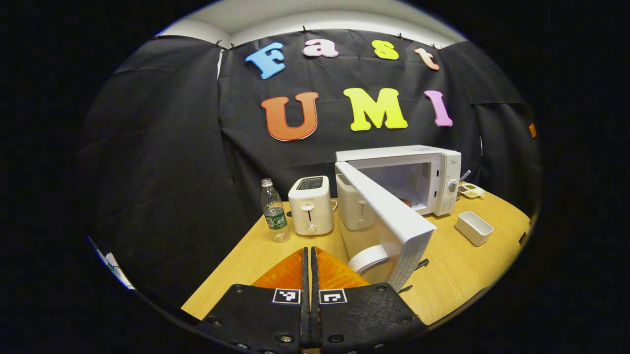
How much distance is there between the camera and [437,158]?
0.35m

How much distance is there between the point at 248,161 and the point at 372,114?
719mm

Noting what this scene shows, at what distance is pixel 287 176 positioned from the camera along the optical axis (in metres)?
0.79

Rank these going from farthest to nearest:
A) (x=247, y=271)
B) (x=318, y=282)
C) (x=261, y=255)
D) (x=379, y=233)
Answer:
1. (x=261, y=255)
2. (x=247, y=271)
3. (x=379, y=233)
4. (x=318, y=282)

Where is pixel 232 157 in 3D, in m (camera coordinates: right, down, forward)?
(-0.423, -0.128, 0.739)

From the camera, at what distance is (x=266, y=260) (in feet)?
1.13

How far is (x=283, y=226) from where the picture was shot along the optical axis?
1.399 ft

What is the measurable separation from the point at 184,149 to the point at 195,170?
12.7cm

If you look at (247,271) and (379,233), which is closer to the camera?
(379,233)

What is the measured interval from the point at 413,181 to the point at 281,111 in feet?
2.32

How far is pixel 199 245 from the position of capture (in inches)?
22.47

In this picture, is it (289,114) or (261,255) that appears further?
(289,114)

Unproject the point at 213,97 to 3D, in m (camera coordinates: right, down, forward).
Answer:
(-0.524, -0.488, 0.597)

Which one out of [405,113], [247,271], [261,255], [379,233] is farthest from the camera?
[405,113]

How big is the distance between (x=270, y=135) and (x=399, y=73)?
92.0 centimetres

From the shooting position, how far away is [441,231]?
1.043 feet

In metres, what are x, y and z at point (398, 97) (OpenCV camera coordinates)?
(0.500, -0.539, 0.698)

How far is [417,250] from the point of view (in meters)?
0.09

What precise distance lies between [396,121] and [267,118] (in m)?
0.70

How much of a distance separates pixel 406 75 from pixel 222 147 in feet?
3.91

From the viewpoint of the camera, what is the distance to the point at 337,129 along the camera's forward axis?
76.3 centimetres

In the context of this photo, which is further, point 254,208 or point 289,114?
point 254,208

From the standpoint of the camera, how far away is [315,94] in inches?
28.30
